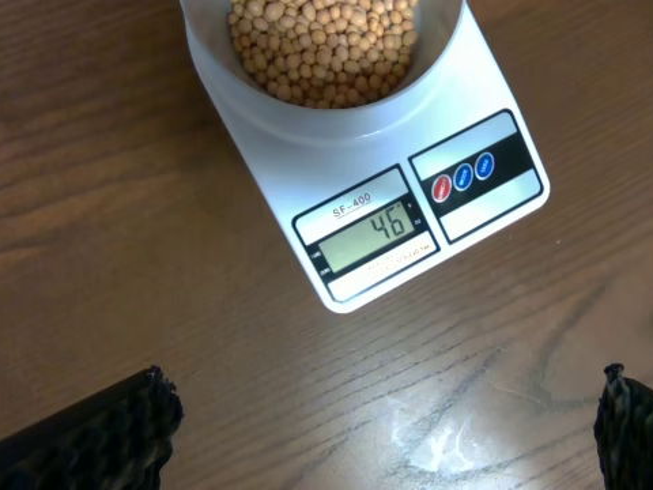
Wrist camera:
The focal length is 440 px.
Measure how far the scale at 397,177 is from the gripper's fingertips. 0.168 meters.
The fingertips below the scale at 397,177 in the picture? Yes.
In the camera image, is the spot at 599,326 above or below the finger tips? Above.
